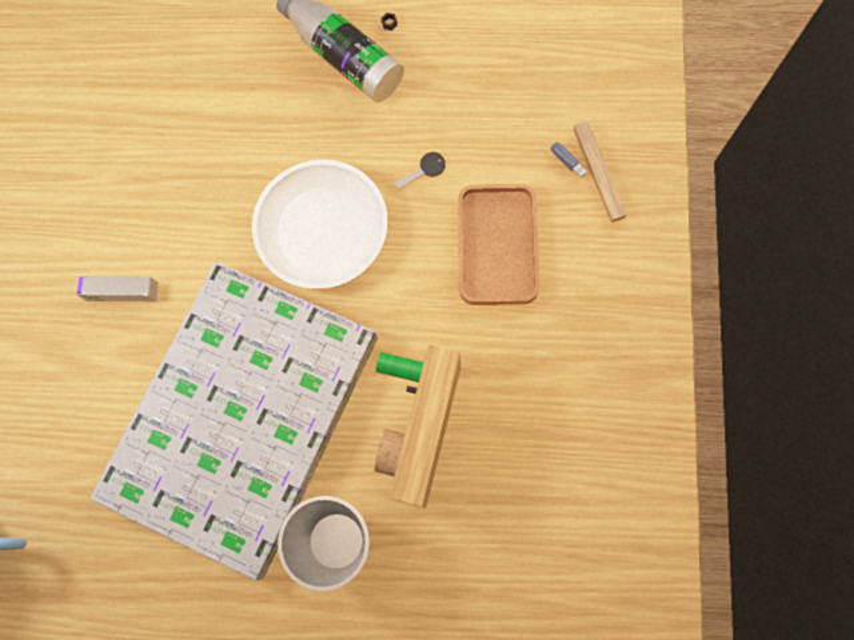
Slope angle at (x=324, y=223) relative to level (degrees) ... 0
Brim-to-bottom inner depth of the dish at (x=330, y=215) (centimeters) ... 2
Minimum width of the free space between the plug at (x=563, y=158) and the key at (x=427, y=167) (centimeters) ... 11
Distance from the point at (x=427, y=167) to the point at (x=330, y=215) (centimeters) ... 11
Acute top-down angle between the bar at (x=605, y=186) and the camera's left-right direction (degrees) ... 72
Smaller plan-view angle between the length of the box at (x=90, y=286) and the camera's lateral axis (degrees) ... 1
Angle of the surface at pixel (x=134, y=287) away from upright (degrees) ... 90
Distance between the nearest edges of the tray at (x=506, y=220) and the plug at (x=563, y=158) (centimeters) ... 4
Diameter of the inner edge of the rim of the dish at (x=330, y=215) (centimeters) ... 12
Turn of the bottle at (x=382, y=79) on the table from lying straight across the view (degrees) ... 43
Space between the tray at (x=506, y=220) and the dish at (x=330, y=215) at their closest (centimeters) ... 7
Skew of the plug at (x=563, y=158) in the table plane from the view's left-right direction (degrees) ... 49
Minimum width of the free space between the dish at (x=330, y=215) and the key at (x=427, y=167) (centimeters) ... 3
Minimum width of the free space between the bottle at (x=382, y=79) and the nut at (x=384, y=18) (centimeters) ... 3
